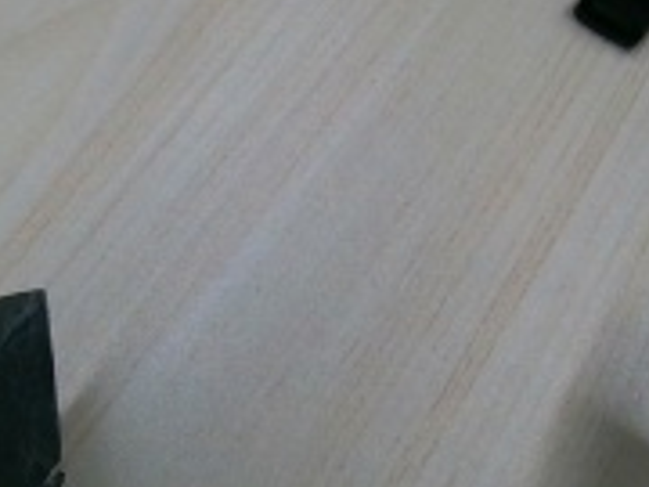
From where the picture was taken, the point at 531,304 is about 12 centimeters away.
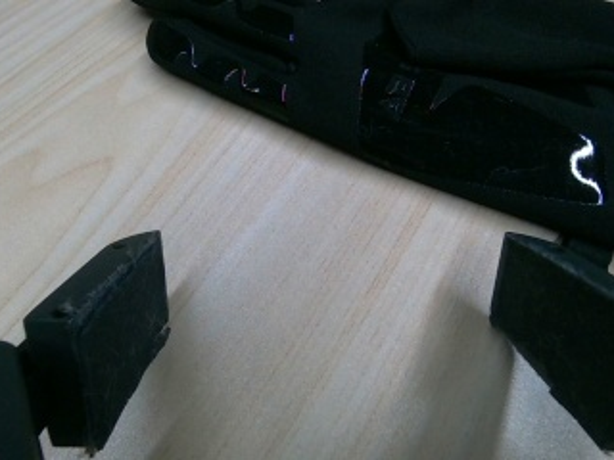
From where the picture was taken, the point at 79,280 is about 7 centimeters away.
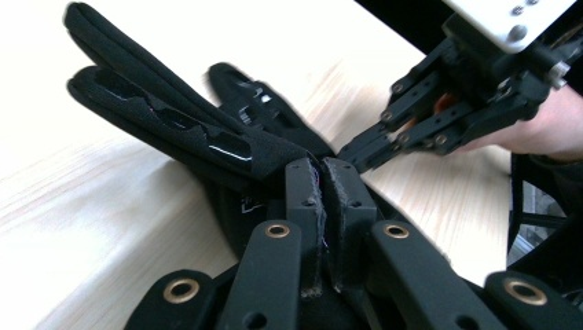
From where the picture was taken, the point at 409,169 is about 27 centimeters away.
